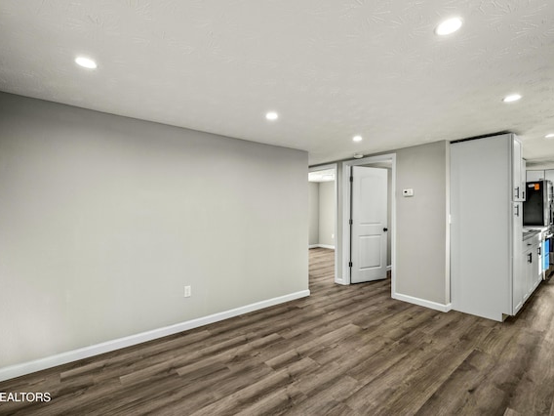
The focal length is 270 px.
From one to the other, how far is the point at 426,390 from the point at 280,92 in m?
2.63

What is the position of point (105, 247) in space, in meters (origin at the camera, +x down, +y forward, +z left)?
(0.39, 2.68, 1.70)

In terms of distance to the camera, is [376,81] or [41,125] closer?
[376,81]

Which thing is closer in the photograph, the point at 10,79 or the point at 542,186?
the point at 10,79

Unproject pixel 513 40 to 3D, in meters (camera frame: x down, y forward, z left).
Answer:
(-0.93, 1.51, -1.31)

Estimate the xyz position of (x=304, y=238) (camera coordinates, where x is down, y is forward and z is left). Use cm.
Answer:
(50, 448, -46)

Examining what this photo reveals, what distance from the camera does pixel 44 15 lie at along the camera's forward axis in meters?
1.35

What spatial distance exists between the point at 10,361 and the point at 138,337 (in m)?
0.97

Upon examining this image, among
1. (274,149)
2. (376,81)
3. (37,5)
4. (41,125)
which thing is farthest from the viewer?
(274,149)

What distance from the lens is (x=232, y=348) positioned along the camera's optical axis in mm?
2782

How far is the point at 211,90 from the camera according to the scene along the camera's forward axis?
2.19 m

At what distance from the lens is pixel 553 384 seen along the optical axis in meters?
2.19

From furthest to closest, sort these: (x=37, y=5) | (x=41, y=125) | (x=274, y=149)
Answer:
1. (x=274, y=149)
2. (x=41, y=125)
3. (x=37, y=5)

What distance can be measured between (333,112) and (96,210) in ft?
8.22

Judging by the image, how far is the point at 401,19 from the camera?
4.44 feet

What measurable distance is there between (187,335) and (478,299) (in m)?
3.72

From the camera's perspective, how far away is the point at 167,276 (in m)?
3.06

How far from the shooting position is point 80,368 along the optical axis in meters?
2.40

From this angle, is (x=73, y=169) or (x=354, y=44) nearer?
(x=354, y=44)

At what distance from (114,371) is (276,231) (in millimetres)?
2468

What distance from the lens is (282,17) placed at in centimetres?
135

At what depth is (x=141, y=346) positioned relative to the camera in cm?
281

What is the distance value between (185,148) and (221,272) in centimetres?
161
